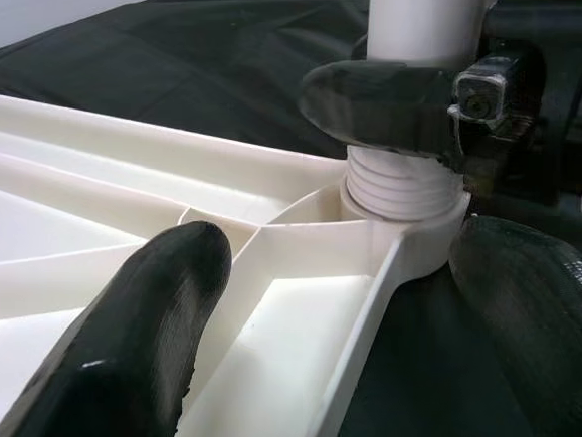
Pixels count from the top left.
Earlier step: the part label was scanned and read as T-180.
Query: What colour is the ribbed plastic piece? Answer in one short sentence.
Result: The ribbed plastic piece is white.
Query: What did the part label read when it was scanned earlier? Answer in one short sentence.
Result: The part label read T-180.
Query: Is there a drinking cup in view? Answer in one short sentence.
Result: No, there is no drinking cup in view.
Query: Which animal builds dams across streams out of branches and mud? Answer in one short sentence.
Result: Beavers build dams out of branches and mud.
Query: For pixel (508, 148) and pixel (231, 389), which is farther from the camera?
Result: Pixel (231, 389)
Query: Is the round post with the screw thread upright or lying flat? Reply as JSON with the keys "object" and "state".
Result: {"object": "round post", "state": "upright"}
